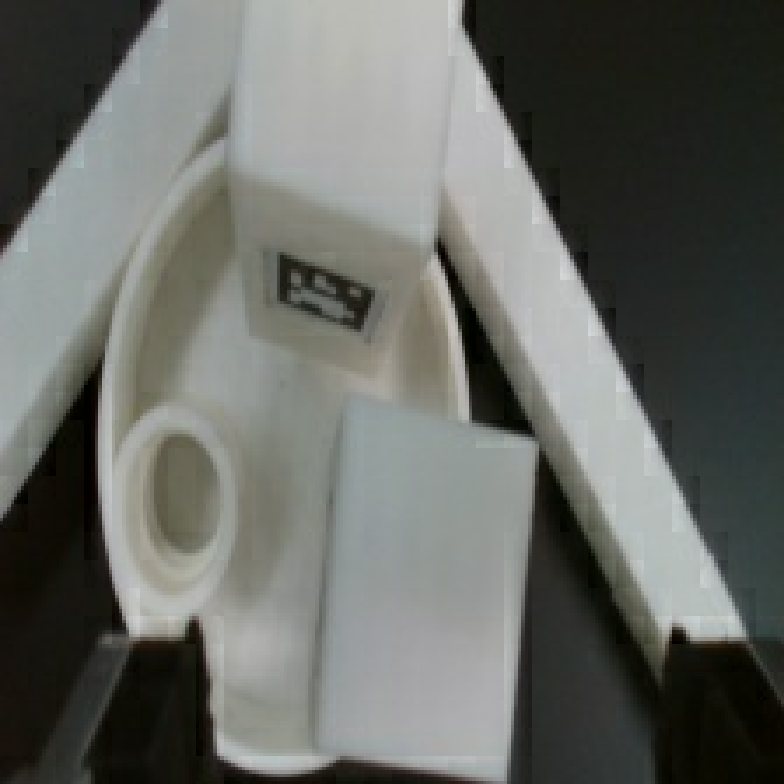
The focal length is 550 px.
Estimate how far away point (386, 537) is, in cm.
9.4
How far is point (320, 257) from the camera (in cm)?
10.6
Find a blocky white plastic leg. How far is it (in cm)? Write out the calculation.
Position in the image: (428, 554)
Opposite edges: (328, 580), (520, 598)
Span in pixels = √((520 - 328)² + (598 - 580)²) = 193 px
Real span ≈ 3.4 cm
Depth = focal length · real span / span in pixels = 550 · 3.4 / 193 = 9.7 cm
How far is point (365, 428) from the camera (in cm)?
9.3
